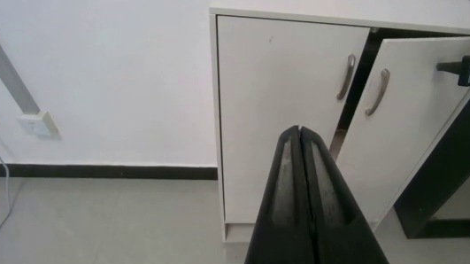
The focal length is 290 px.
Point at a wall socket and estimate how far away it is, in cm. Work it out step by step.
Pixel: (38, 123)
Edge pixels: (23, 127), (53, 122)
Apparent size = √((53 - 23)² + (127 - 122)²) = 30 px
Real size ≈ 10.7 cm
Distance from the camera = focal length · real size / apparent size = 290 · 10.7 / 30 = 103.4 cm
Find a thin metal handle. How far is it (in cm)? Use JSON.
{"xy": [341, 95], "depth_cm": 61.7}
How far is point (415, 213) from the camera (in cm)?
114.6
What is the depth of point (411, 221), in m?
1.171
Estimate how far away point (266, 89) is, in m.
0.592
